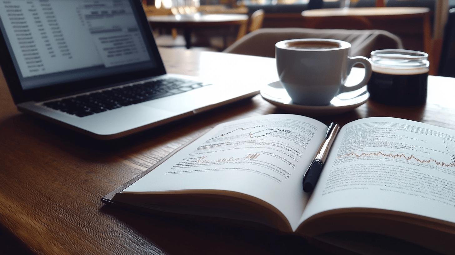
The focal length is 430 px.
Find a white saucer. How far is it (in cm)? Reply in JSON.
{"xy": [333, 108], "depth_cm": 56.7}
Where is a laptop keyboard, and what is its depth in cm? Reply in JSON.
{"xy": [122, 97], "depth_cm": 62.9}
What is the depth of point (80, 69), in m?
0.673
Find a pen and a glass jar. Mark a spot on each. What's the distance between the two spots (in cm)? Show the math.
Pen: at (319, 158), depth ~ 43.6 cm
Glass jar: at (399, 77), depth ~ 61.4 cm
Difference across the image ~ 18.4 cm
Depth difference = 61.4 - 43.6 = 17.8 cm
Total distance = sqrt(difference across the image**2 + depth difference**2) = sqrt(18.4**2 + 17.8**2) = 25.6 cm
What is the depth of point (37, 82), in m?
0.624
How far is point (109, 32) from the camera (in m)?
0.720
